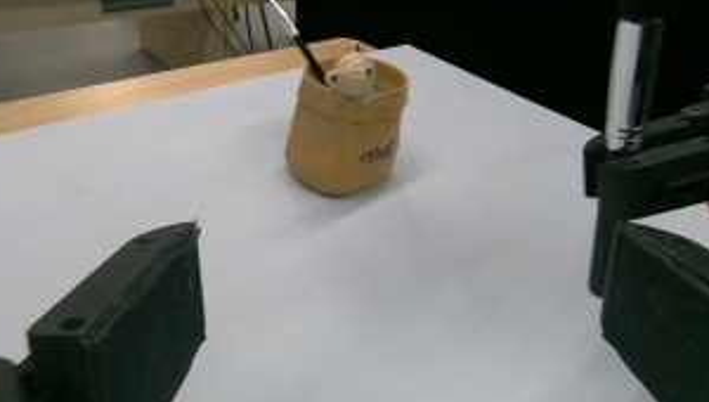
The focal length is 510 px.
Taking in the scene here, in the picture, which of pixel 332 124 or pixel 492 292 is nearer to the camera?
pixel 492 292

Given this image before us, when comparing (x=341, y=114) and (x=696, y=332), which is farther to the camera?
(x=341, y=114)

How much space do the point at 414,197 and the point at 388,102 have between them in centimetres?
7.6

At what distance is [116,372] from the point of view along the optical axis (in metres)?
0.067

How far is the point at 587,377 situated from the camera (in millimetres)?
268

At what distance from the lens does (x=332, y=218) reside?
0.349 meters

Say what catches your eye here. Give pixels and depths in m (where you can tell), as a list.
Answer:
- tan pouch-shaped holder (346, 131): 0.341 m
- thin brush (289, 24)

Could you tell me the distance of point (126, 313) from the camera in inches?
2.75

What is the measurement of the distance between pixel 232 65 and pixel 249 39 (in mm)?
1278

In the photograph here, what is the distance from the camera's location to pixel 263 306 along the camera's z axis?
0.914 feet

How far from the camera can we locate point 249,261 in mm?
306

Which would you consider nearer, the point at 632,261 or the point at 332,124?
the point at 632,261

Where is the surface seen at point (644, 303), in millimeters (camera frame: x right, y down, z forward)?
(48, 17, 85)

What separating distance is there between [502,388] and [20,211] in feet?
0.985

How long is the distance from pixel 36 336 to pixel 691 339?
8.9 centimetres

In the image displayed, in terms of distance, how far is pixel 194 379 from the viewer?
23.6 cm

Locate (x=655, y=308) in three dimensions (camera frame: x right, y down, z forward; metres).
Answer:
(0.049, 0.017, 0.082)

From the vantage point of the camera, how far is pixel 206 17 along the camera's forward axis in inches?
65.48
